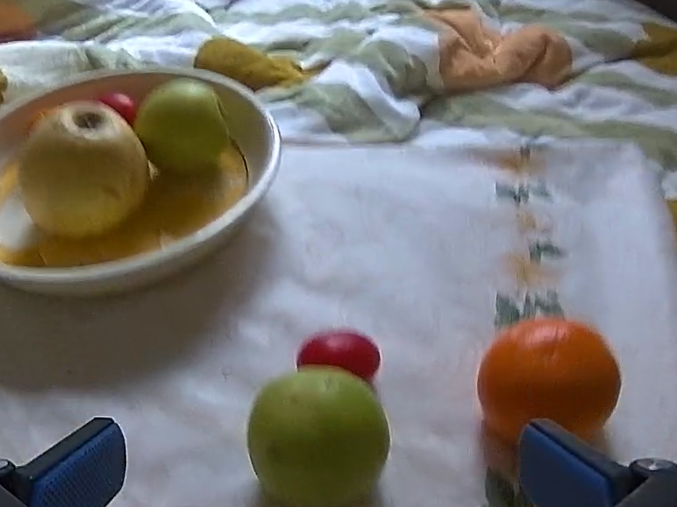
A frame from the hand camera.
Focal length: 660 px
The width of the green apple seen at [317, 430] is 4.9 cm.
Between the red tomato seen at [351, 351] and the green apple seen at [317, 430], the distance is 5.4 cm.
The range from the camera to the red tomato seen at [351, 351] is 26.1 cm.
